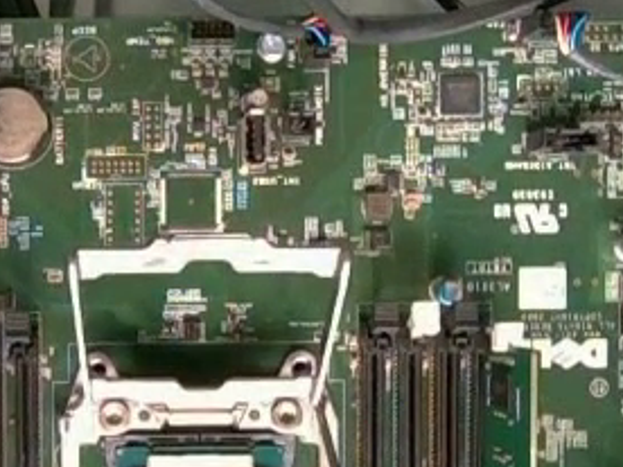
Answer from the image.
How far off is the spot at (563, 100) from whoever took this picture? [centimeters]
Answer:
The depth is 26.2 centimeters.
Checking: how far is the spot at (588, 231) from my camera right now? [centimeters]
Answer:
It's roughly 26.2 centimeters from the lens.
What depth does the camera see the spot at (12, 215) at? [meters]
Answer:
0.236 meters or so.
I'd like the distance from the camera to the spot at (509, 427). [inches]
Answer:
I'd estimate 9.2 inches.
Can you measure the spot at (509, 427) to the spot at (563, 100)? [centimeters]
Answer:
Straight line: 9.1 centimeters.
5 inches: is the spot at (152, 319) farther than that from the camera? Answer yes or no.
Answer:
Yes.
